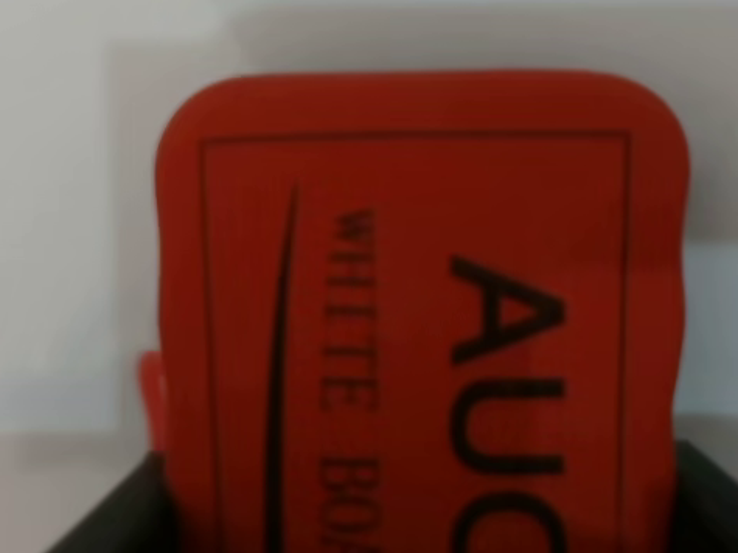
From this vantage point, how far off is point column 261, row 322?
3.7 inches
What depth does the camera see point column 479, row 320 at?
3.7 inches
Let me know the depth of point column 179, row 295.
3.7 inches
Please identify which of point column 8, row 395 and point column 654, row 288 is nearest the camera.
point column 654, row 288
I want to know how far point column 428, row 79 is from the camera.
3.6 inches
